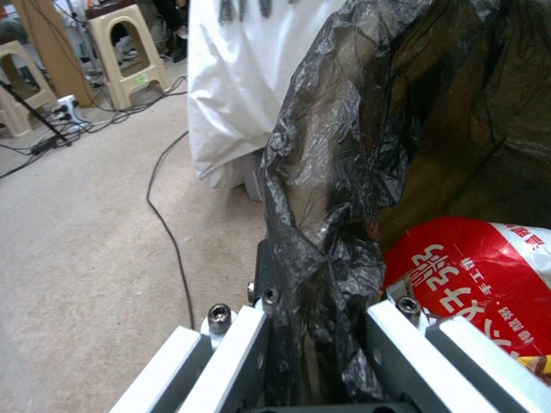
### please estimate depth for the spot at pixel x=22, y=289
79.6 centimetres

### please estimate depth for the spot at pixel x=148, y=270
75.0 centimetres

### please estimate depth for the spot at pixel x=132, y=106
165.2 centimetres

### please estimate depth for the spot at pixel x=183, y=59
211.8 centimetres

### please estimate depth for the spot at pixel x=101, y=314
68.3 centimetres

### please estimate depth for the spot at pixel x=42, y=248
91.0 centimetres

